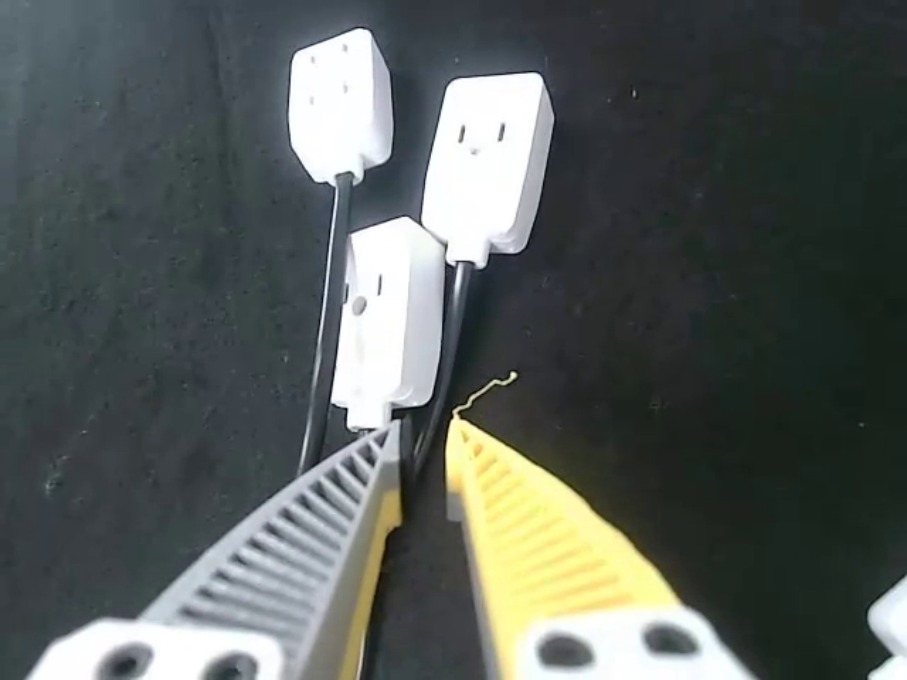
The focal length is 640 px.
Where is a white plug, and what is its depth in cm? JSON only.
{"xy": [492, 138], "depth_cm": 17.7}
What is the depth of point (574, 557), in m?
0.09
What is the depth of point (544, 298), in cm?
17.5
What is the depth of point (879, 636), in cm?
12.0
